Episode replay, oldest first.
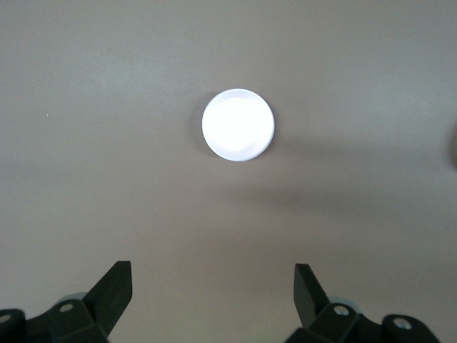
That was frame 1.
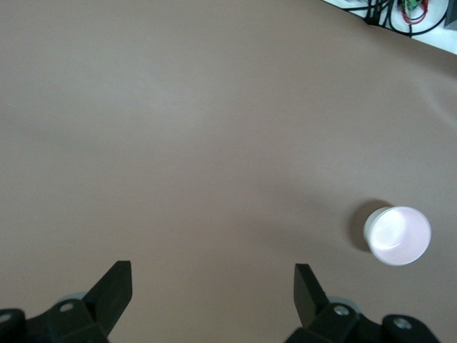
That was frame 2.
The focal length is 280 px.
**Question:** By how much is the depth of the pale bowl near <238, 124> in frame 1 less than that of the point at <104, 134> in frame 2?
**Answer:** 76 mm

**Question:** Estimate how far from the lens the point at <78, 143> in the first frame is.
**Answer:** 521 mm

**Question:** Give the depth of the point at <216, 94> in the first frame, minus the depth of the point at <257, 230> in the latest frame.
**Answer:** -96 mm

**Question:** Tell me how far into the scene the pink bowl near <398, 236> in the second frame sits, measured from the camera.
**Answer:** 582 mm

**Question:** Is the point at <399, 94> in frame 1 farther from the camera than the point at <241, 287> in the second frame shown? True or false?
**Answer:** False

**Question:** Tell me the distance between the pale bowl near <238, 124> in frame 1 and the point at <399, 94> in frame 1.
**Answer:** 296 mm

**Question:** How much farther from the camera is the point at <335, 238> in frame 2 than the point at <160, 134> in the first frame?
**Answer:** 82 mm

